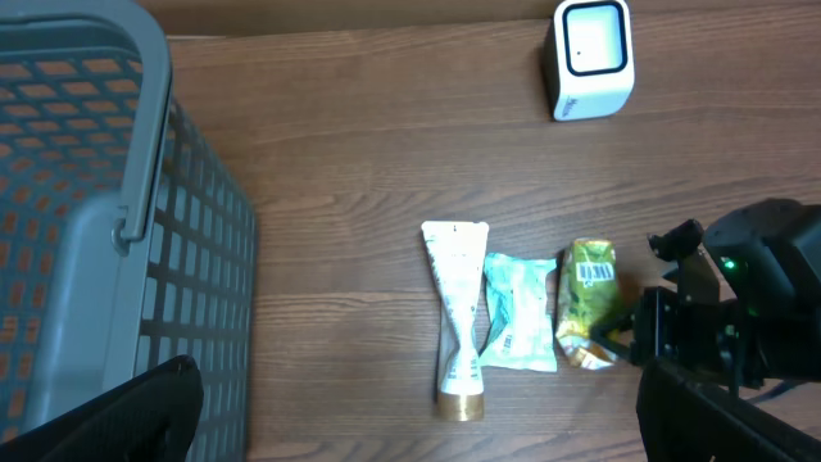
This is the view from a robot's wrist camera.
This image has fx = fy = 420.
**Question:** Distance the end effector must still advance to draw even with the grey basket near column 130, row 230?
**Answer:** 5.2 inches.

**Question:** Tell me how far the end effector's fingertips are from the barcode near column 592, row 271.
**Answer:** 15.3 inches.

**Question:** Relative to the gripper, is the grey basket near column 130, row 230 on the left?
**Answer:** Yes.

